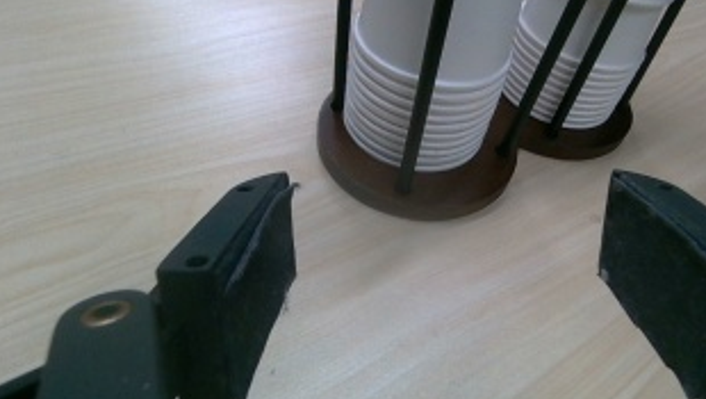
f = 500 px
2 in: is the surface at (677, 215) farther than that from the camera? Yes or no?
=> yes
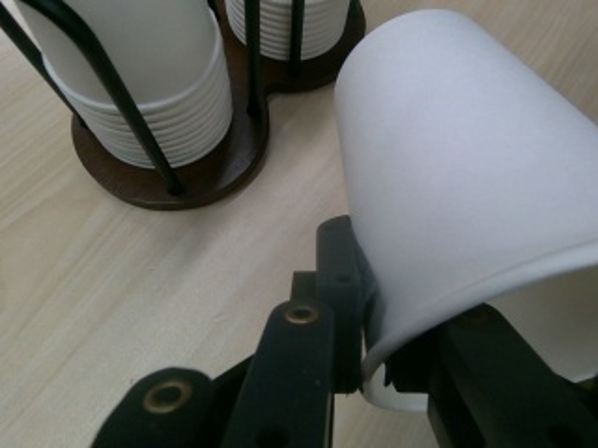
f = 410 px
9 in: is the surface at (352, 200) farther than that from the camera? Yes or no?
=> no
